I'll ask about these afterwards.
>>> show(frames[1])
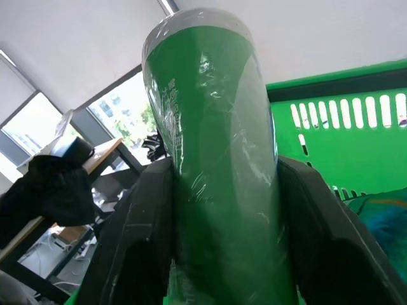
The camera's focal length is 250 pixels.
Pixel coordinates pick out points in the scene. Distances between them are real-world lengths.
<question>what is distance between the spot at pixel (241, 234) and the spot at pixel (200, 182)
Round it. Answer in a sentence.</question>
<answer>The spot at pixel (200, 182) lies at a distance from the spot at pixel (241, 234) of about 2 cm.</answer>
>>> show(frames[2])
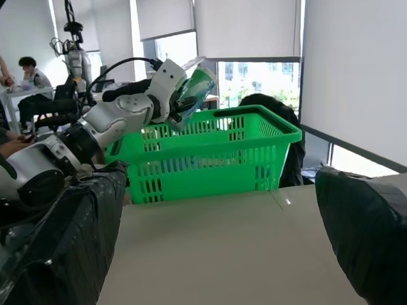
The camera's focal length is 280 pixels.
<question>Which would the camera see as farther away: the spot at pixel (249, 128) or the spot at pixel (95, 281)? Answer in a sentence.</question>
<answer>From the camera's viewpoint, the farther of the spot at pixel (249, 128) and the spot at pixel (95, 281) is the spot at pixel (249, 128).</answer>
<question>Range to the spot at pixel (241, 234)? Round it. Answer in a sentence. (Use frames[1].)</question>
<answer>The distance from the camera to the spot at pixel (241, 234) is 7 cm.</answer>
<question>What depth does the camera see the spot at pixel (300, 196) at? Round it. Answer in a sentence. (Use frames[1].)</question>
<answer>The camera is separated from the spot at pixel (300, 196) by 7 cm.</answer>
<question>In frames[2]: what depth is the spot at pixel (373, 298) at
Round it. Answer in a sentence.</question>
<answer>The distance between the lens and the spot at pixel (373, 298) is 7 cm.</answer>
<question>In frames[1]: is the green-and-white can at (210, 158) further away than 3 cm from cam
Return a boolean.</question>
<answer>True</answer>
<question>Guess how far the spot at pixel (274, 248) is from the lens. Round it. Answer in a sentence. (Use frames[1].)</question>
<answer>The photo places the spot at pixel (274, 248) at a depth of 7 cm.</answer>
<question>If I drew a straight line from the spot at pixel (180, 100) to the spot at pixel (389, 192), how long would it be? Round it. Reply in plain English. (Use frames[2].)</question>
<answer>Straight-line distance, the spot at pixel (180, 100) to the spot at pixel (389, 192): 46 cm.</answer>
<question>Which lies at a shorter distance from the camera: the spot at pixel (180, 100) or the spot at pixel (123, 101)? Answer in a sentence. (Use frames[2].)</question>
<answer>Of the spot at pixel (180, 100) and the spot at pixel (123, 101), the camera is closer to the spot at pixel (123, 101).</answer>
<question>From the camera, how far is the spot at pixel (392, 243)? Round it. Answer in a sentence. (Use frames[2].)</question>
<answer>The camera is separated from the spot at pixel (392, 243) by 7 cm.</answer>
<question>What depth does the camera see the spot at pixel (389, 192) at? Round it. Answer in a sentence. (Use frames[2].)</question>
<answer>Relative to the camera, the spot at pixel (389, 192) sits at a depth of 7 cm.</answer>
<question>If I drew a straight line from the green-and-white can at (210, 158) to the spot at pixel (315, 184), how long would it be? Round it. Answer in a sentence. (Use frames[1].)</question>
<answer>As the crow flies, the green-and-white can at (210, 158) to the spot at pixel (315, 184) is 3 cm.</answer>
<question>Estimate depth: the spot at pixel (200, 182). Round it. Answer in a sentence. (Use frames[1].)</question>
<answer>In camera coordinates, the spot at pixel (200, 182) has a depth of 7 cm.</answer>
